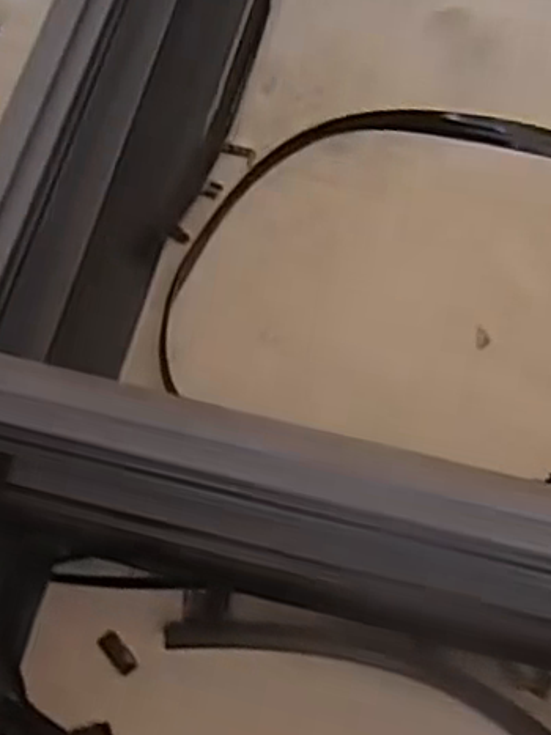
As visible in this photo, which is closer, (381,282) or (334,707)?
(334,707)

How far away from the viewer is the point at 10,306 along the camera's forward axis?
570mm

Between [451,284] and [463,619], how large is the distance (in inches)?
11.36

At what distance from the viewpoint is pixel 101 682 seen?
0.656 m

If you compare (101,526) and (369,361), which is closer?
(101,526)

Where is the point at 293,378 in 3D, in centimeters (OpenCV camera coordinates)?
(1.3, 0.9, 77.1)

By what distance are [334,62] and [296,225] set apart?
0.181m

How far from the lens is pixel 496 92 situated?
92.7 centimetres

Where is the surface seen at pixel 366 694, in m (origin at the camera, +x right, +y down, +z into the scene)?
(0.060, 0.219, 0.672)

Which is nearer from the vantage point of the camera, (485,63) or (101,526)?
(101,526)

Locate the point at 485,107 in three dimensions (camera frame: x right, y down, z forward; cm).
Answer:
(18.6, -23.1, 91.8)

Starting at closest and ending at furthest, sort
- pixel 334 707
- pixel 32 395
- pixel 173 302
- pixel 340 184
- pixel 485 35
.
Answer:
pixel 32 395 < pixel 334 707 < pixel 173 302 < pixel 340 184 < pixel 485 35

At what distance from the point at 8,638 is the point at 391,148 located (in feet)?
1.712

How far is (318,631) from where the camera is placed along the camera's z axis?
67.8 centimetres

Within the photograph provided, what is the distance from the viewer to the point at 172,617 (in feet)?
2.219

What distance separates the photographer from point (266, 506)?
652 millimetres

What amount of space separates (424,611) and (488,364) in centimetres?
21.7

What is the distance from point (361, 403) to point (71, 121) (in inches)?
11.88

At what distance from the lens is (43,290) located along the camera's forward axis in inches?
23.30

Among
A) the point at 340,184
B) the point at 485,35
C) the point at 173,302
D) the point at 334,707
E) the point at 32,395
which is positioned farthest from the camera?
the point at 485,35

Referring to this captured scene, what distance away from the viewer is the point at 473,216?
2.841 ft

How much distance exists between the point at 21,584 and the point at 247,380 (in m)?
0.227

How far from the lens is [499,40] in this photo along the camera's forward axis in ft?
3.149
